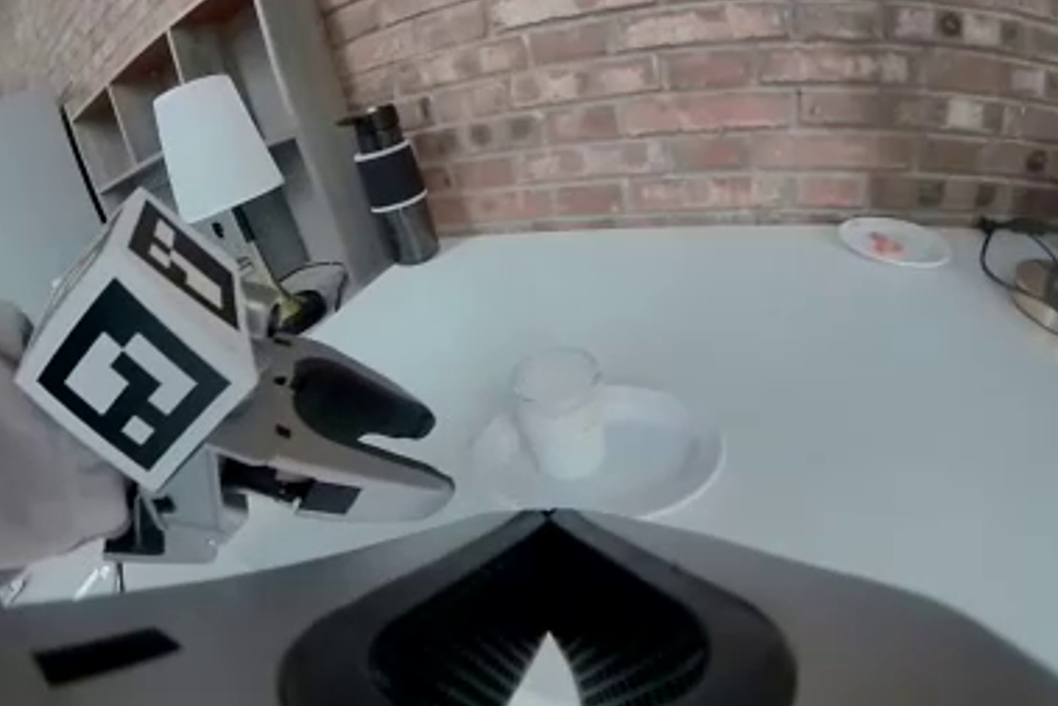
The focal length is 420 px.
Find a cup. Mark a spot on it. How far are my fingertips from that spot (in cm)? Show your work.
Where the fingertips would meet: at (522, 510), depth: about 10.7 cm
Cup: at (556, 408), depth: about 25.4 cm
Ahead = object depth - fingertip depth = 25.4 - 10.7 = 14.7 cm
Right of the fingertips: about 1.2 cm
Down from the fingertips: about 0.6 cm
Straight-line distance = sqrt(ahead^2 + right^2 + down^2) = sqrt(14.7^2 + 1.2^2 + 0.6^2) = 14.8 cm
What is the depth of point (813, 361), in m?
0.339
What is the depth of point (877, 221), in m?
0.511
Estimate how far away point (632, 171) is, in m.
0.605
